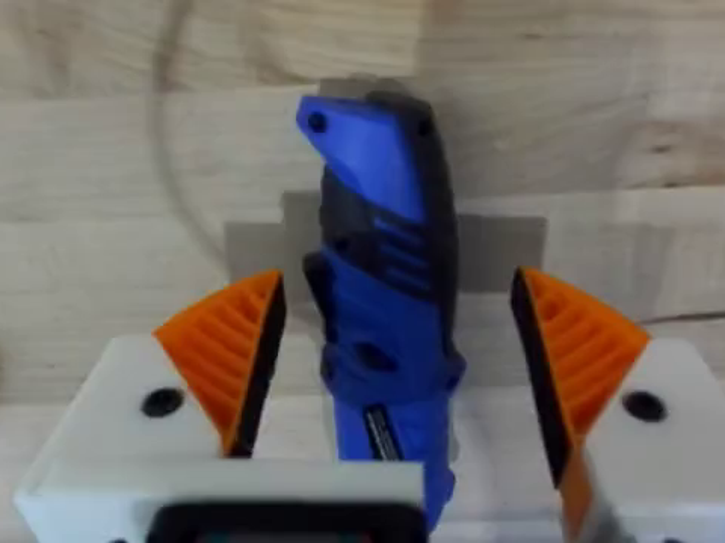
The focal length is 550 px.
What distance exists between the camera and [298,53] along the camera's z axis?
0.627 ft

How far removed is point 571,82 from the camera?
19.0 centimetres

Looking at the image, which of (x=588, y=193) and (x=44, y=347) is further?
(x=44, y=347)

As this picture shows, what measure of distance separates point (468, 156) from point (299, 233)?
0.237 ft

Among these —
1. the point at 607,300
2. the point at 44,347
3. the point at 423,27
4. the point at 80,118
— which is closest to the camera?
the point at 423,27

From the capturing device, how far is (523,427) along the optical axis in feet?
0.85

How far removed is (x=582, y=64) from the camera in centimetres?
18.7

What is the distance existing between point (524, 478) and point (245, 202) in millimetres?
191

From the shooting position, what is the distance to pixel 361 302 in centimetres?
19.2

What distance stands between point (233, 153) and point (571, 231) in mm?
134

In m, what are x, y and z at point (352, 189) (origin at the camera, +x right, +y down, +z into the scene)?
(-0.003, -0.026, 0.175)

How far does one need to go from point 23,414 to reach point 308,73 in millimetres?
212

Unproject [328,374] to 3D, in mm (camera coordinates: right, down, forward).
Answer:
(-13, 39, 210)

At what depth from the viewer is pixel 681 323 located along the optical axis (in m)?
0.23

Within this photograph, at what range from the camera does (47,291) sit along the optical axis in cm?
23.9

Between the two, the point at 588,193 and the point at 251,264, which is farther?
the point at 251,264

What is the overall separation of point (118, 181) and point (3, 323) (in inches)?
3.55

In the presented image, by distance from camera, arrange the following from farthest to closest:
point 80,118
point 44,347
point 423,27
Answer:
point 44,347 → point 80,118 → point 423,27

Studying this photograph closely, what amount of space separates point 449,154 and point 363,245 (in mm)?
52

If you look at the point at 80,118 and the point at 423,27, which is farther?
the point at 80,118

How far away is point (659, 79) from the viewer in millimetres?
188

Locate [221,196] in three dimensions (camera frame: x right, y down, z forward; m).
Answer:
(-0.054, -0.029, 0.216)

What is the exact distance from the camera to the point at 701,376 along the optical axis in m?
0.11
